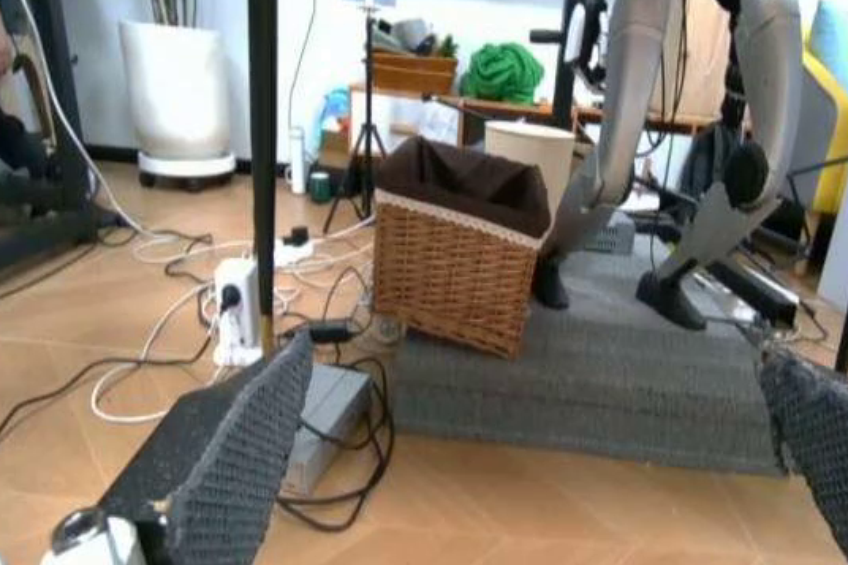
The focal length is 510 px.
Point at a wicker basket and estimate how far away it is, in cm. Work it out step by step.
Location: (459, 246)
Endpoints: (375, 224), (533, 265)
Size in pixels = sqrt((533 - 375)^2 + (265 - 224)^2) = 163 px
Physical size: about 28.6 cm
Distance = focal length * physical size / size in pixels = 510 * 28.6 / 163 = 89.5 cm
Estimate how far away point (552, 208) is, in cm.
130.0
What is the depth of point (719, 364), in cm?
102.8
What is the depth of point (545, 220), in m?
0.901
